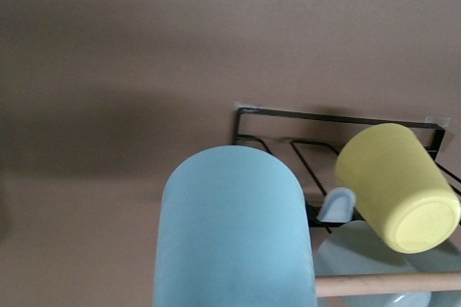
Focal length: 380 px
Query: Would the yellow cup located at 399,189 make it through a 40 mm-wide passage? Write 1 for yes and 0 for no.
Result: 0
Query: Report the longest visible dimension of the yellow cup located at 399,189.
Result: approx. 102 mm
